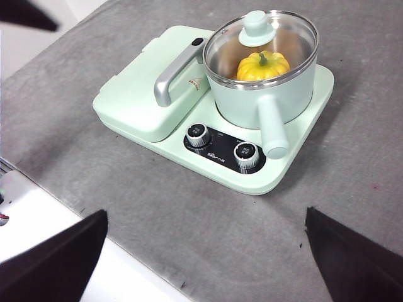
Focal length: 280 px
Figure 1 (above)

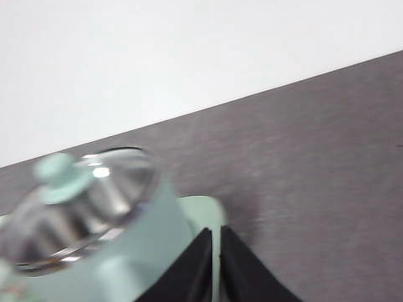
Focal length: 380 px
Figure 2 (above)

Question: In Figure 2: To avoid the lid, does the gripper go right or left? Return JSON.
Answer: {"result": "right"}

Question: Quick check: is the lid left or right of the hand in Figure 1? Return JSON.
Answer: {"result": "right"}

